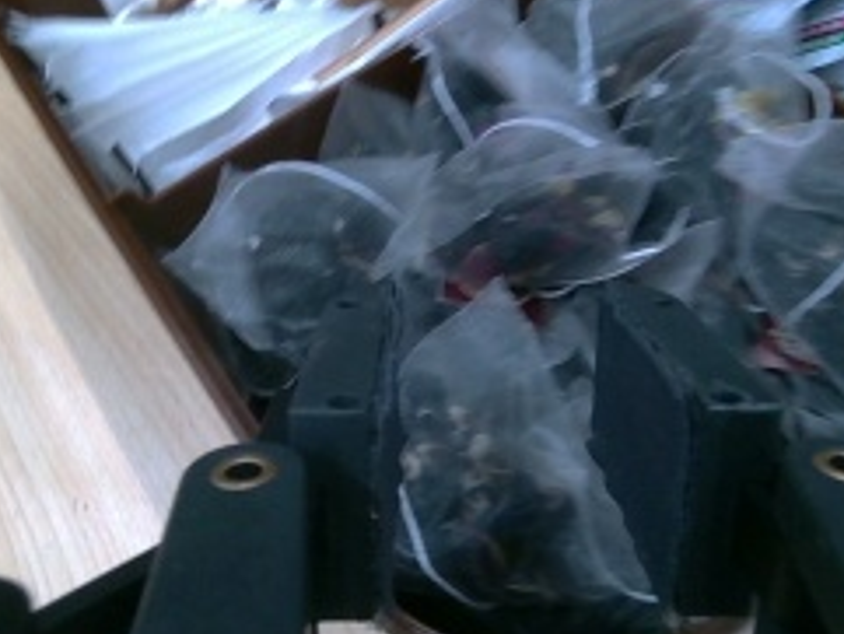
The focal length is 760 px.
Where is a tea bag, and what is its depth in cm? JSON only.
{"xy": [281, 246], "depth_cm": 14.9}
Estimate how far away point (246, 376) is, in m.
0.146
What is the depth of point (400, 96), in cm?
17.0
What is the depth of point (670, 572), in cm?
7.6
